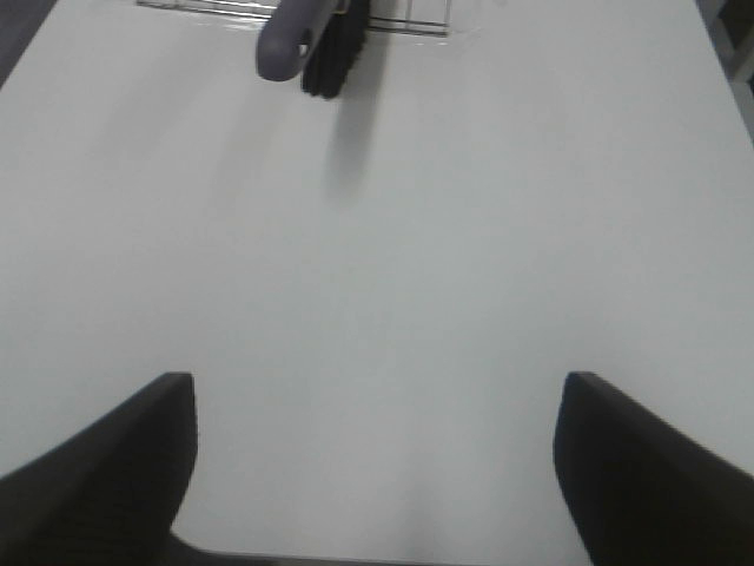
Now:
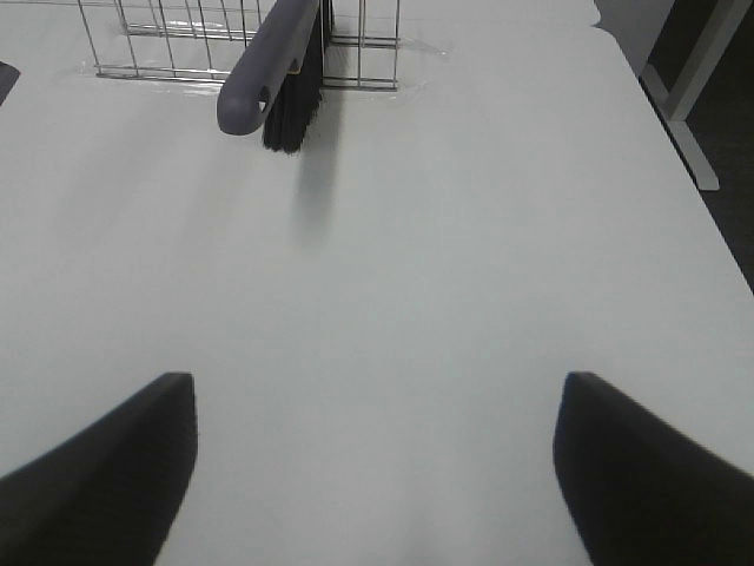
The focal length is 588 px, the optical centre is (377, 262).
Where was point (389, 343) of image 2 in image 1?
[419, 308]
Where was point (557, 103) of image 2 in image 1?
[619, 59]
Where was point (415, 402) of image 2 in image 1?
[441, 371]
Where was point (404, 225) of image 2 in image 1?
[444, 184]
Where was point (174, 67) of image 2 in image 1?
[215, 0]
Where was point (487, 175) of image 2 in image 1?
[536, 135]
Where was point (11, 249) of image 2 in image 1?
[44, 182]
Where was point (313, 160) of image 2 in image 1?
[352, 110]
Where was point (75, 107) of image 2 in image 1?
[113, 37]
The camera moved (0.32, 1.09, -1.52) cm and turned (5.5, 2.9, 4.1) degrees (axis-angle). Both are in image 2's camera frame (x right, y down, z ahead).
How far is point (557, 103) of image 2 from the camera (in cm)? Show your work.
Same point in image 1: (619, 59)
Lens distortion: small
With the camera's turn undone = (619, 59) rotated by (-5.5, -2.9, -4.1) degrees = (566, 109)
Parallax in x = 566 - 557 = 9 px, too small to triangulate
Estimated depth ≈ 60.5 cm
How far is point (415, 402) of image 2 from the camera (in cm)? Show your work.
Same point in image 1: (441, 371)
Lens distortion: small
With the camera's turn undone = (441, 371) rotated by (-5.5, -2.9, -4.1) degrees = (422, 426)
Parallax in y = 426 - 402 = 24 px
Pixels from centre = 426 - 262 = 164 px
Depth = (focal length × move down - pixels from centre × move ahead) / parallax = (588 × 1.09 - 164 × (-1.52)) / 24 = (640.92 - (-249.28)) / 24 = 890.2 / 24 = 37.1 cm
